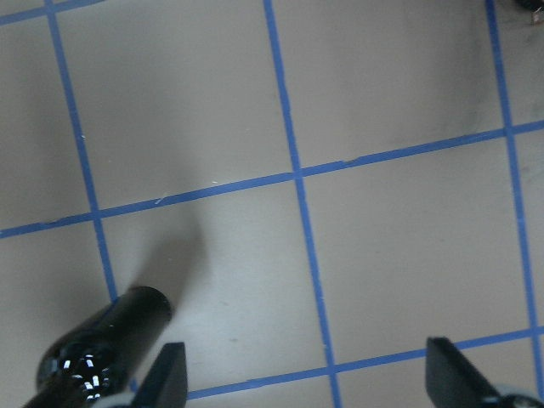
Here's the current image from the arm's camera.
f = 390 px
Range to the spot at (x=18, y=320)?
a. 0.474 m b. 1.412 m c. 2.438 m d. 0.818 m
a
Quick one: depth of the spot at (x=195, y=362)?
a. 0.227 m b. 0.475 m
b
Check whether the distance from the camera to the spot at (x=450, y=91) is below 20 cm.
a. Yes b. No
b
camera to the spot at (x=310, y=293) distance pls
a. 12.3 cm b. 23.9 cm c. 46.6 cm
c
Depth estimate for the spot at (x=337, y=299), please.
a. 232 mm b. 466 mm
b
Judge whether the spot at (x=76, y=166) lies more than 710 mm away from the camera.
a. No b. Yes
a
